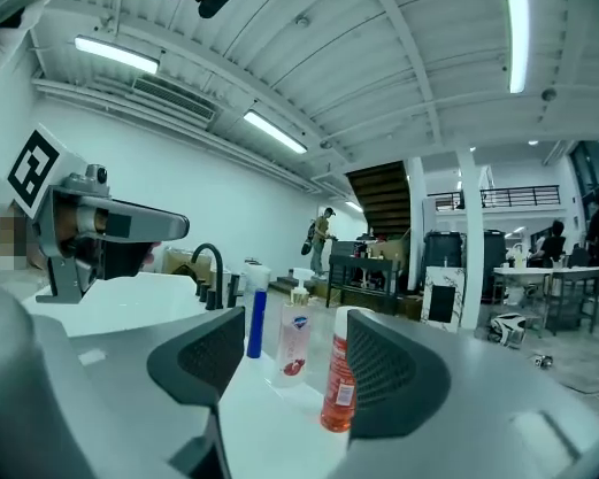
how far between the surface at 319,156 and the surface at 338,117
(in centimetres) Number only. 107
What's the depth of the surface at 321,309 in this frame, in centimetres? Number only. 240
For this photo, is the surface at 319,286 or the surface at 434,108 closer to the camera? surface at 434,108
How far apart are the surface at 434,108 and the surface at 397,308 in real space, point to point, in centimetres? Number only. 265
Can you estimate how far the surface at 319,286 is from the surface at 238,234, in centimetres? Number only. 179
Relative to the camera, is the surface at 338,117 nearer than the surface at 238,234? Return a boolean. True
